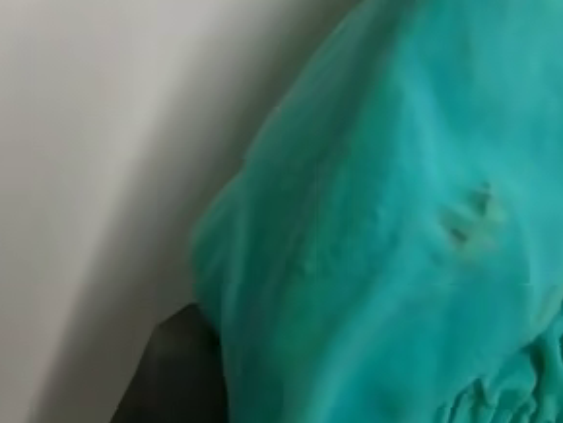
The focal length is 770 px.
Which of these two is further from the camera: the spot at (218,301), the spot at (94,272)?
spot at (94,272)

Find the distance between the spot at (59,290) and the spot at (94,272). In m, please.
0.006

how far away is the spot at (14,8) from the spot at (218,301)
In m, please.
0.061

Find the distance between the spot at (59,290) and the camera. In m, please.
0.109

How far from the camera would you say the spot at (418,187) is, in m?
0.067

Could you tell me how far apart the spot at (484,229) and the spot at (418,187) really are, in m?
0.006

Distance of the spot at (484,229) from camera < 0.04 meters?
no

